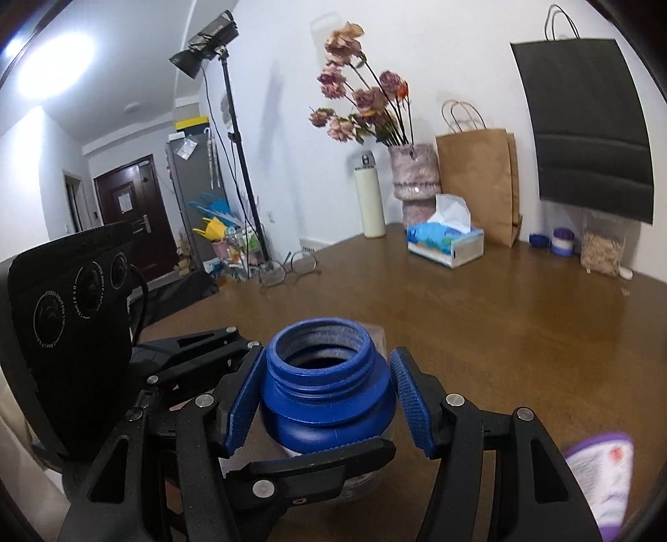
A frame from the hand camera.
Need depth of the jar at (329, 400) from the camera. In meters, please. 0.085 m.
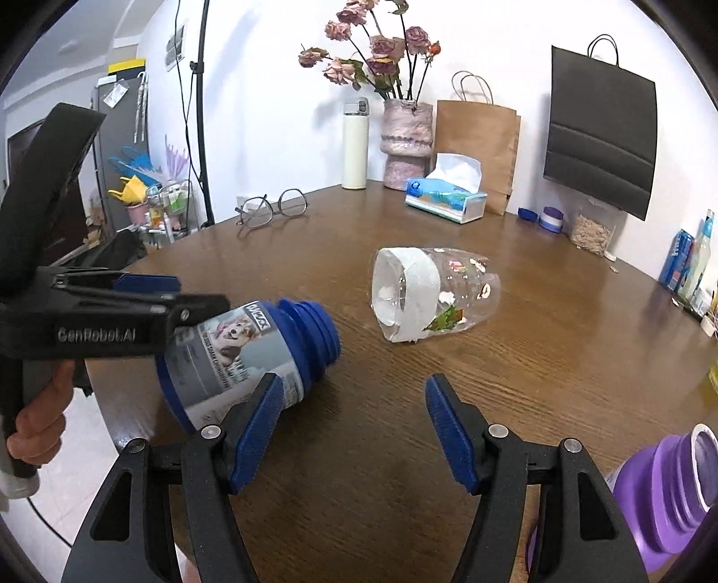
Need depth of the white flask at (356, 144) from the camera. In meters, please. 0.579 m.
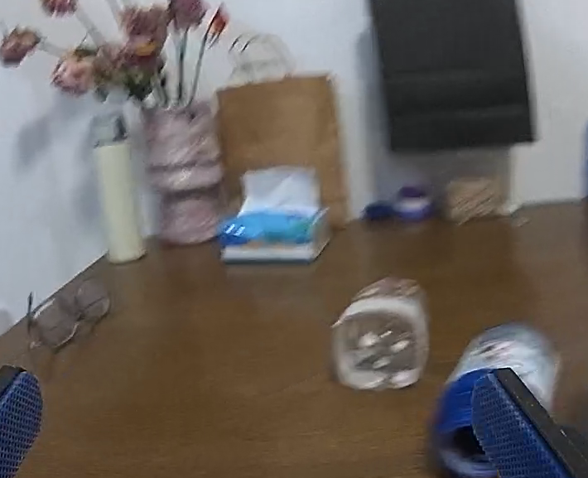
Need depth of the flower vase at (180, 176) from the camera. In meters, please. 0.829 m.
